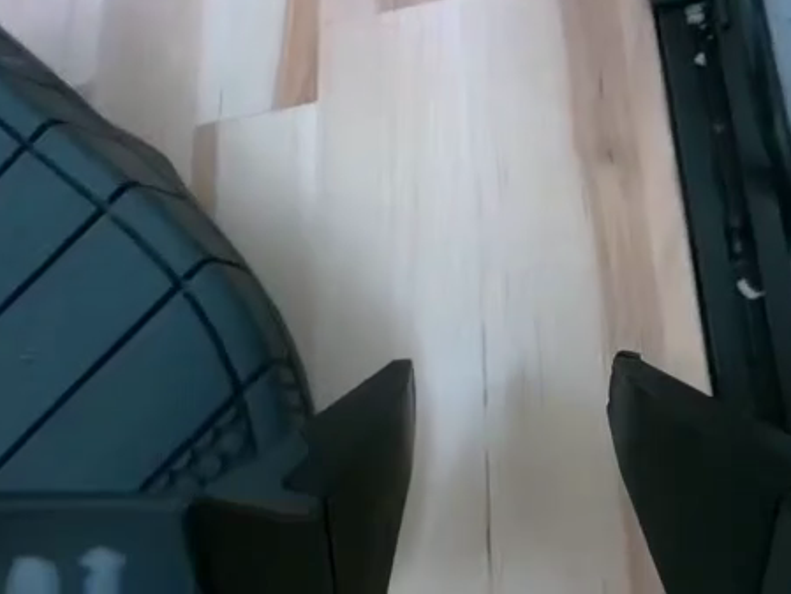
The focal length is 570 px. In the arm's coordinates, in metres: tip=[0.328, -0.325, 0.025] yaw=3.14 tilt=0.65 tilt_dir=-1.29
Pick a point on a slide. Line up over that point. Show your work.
Slide: at (44, 295)
Spot straight below the gripper: (522, 393)
Offset right in the image ≈ -0.097 m
Offset up in the image ≈ 0.020 m
Image right, in the arm's axes = (cos(yaw), sin(yaw)) = (cos(3.14), sin(3.14)) = (-1.000, 0.002)
Image up, in the arm's axes = (-sin(yaw), cos(yaw)) = (-0.002, -1.000)
Move = offset right · image right + offset up · image up = -0.097 · (-1.000, 0.002) + 0.020 · (-0.002, -1.000) = (0.097, -0.020) m
Goal = tip + move = (0.328, -0.325) + (0.097, -0.020) = (0.425, -0.345) m
Length of the move = √(0.097² + (-0.020)²) = 0.099 m
Lined up before the move (within 0.02 m)? 0.099 ≥ 0.02, so no
